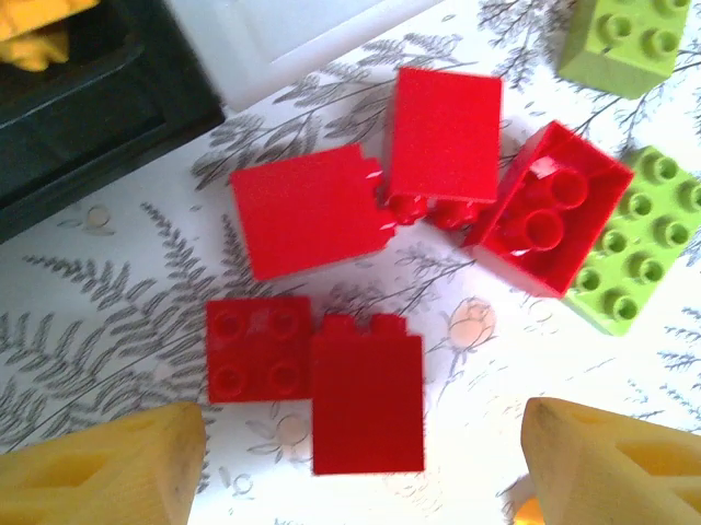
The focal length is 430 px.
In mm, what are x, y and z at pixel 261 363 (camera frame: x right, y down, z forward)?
(-28, 30, 128)

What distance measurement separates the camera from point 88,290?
0.145m

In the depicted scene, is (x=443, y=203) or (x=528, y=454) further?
(x=443, y=203)

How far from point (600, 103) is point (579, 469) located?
0.142m

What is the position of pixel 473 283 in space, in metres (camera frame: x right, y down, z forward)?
(0.043, 0.007, 0.153)

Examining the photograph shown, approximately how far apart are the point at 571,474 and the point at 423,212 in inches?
3.00

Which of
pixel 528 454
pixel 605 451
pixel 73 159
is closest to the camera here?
pixel 605 451

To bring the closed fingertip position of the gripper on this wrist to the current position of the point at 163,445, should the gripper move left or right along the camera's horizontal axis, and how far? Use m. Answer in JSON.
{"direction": "left", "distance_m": 0.036}

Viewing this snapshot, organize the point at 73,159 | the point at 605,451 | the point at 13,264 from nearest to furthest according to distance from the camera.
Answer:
the point at 605,451
the point at 73,159
the point at 13,264

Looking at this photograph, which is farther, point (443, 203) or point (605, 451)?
point (443, 203)

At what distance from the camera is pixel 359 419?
11.8cm

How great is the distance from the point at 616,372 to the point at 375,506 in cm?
9.9

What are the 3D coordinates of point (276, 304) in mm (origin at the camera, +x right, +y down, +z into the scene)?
(-23, 12, 128)

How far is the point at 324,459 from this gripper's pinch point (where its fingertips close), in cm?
3.2

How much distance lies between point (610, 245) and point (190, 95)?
5.59 inches

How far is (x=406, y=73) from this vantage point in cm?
12.4

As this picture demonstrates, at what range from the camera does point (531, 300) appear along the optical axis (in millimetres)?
154

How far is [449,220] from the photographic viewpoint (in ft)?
0.423

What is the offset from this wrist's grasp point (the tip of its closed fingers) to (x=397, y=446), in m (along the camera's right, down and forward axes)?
(0.010, 0.017, 0.024)

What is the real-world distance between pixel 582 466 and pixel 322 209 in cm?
8.4

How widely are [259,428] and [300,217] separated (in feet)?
0.250

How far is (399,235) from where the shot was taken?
0.153m

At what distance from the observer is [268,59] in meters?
0.119

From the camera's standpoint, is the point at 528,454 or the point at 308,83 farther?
the point at 308,83

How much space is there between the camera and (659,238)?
0.477ft

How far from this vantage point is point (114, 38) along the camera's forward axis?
14.6 cm

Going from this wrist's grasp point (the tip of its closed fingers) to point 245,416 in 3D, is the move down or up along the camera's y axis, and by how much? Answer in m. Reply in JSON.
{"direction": "down", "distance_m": 0.018}
